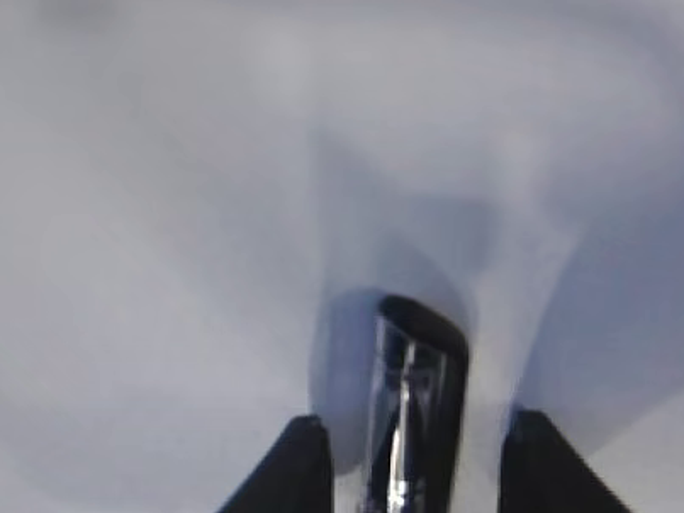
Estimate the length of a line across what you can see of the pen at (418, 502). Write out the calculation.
Actual size ≈ 1.3 cm
Opposite edges: (363, 497), (449, 505)
Size in the image = √((449 - 363)² + (505 - 497)²) = 86 px
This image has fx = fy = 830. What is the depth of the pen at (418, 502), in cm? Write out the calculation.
Distance from the camera = focal length · actual size / size in the image = 830 · 1.3 / 86 = 12.5 cm
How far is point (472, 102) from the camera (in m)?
0.101
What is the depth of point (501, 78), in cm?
10.0
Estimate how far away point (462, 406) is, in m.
0.117
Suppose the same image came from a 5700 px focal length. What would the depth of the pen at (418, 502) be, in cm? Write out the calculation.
Distance from the camera = focal length · actual size / size in the image = 5700 · 1.3 / 86 = 86.2 cm
